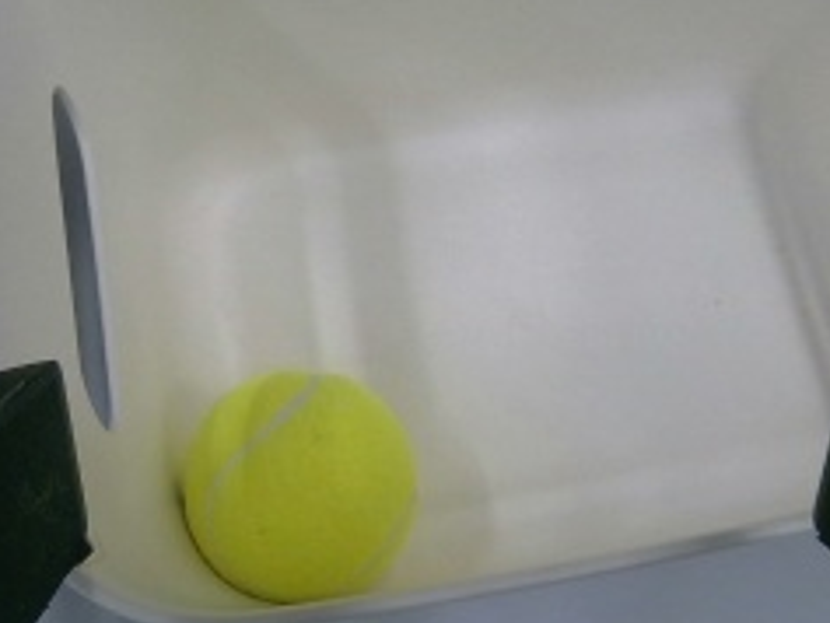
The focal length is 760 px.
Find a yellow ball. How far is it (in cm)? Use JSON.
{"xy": [299, 488], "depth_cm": 20.7}
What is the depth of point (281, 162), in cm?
28.5
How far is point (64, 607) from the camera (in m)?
0.249
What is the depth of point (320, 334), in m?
0.276
